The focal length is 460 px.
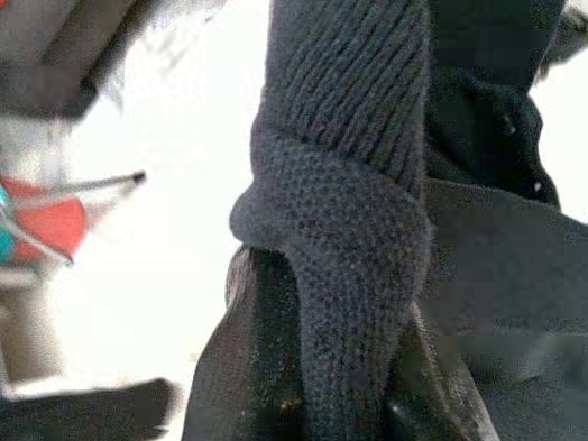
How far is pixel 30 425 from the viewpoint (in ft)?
2.647

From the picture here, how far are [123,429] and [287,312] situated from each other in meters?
0.972

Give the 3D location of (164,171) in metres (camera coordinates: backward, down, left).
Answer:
(-1.092, -0.119, 0.316)

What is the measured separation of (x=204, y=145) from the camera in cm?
102.4

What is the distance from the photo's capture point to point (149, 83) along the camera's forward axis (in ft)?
3.800

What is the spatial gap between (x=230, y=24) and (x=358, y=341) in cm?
107.6

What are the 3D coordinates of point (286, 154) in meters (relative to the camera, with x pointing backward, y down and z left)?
(-0.059, -0.008, 0.001)

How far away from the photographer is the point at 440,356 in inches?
2.38

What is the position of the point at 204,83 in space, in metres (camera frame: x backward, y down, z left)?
(-1.043, -0.315, 0.207)

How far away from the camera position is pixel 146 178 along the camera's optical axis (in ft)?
3.703

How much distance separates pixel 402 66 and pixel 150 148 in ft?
3.758

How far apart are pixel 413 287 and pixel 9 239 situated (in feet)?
4.045

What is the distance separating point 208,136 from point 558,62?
0.677 meters

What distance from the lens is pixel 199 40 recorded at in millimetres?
1069

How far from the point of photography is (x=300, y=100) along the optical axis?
58mm

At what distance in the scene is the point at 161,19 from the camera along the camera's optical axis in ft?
3.810

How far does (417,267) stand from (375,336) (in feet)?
0.033

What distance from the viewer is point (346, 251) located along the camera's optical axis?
0.179ft
